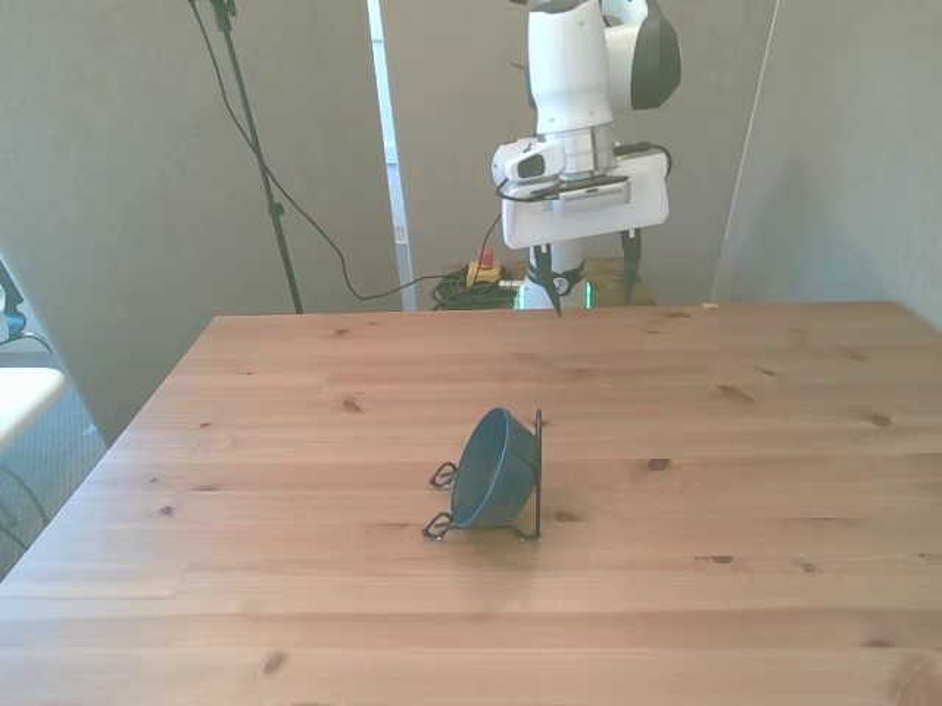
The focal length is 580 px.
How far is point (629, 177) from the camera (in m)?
0.667
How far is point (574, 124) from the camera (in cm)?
62.1
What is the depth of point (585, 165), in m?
0.637
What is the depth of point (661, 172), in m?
0.665
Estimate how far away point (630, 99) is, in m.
0.686
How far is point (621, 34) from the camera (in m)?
0.664
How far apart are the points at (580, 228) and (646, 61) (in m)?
0.198
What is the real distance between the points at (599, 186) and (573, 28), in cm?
16.6
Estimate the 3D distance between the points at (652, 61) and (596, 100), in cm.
9.9
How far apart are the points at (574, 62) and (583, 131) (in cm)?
6.8
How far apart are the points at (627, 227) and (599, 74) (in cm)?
17.4
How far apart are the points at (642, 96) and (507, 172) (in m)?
0.188
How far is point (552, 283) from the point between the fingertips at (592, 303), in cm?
6.4
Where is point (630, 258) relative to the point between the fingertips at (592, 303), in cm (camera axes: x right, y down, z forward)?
4.0, -5.3, -3.6
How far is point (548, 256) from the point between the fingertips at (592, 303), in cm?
9.0
